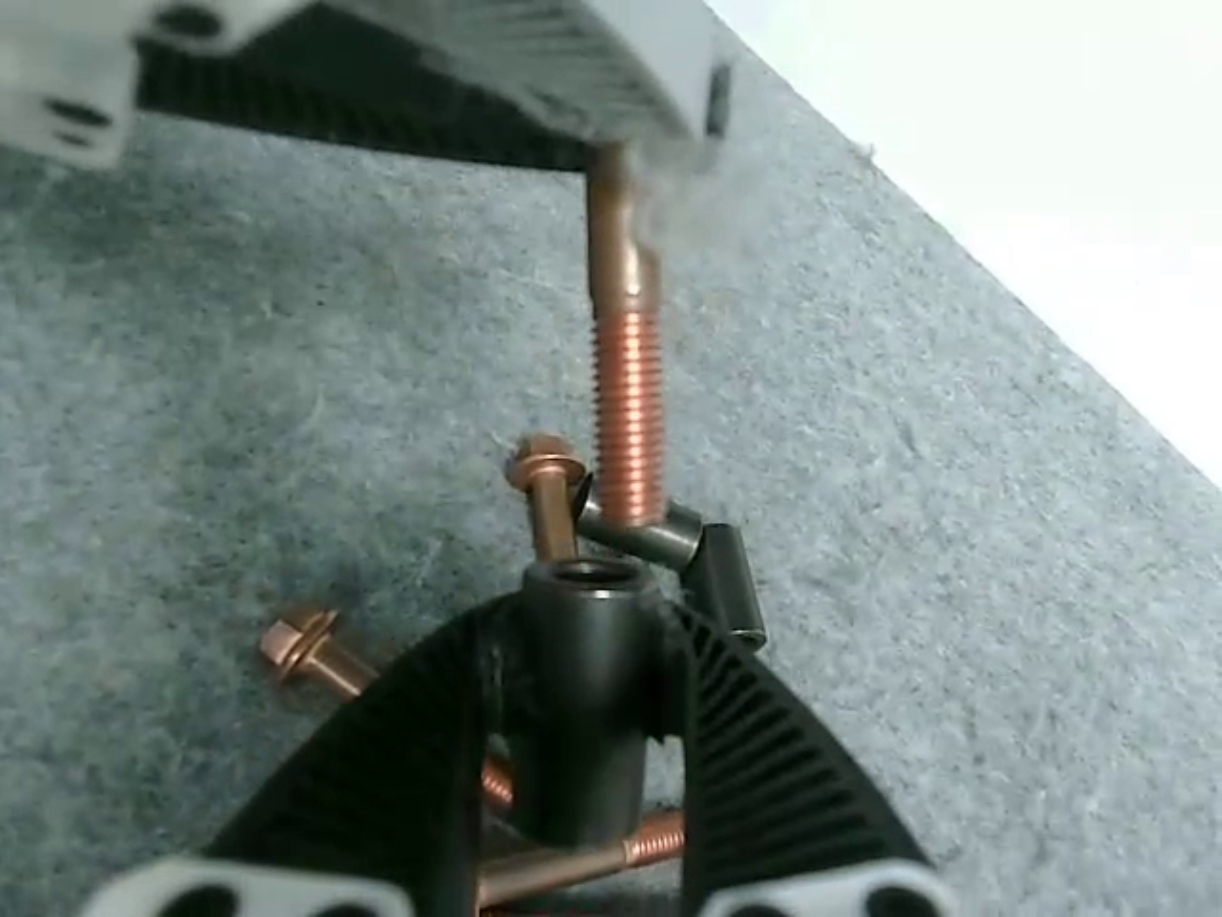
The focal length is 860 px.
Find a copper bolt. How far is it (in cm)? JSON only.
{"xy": [625, 272], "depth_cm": 11.3}
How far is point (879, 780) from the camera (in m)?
0.222
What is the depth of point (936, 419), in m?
0.333
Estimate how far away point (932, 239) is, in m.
0.426
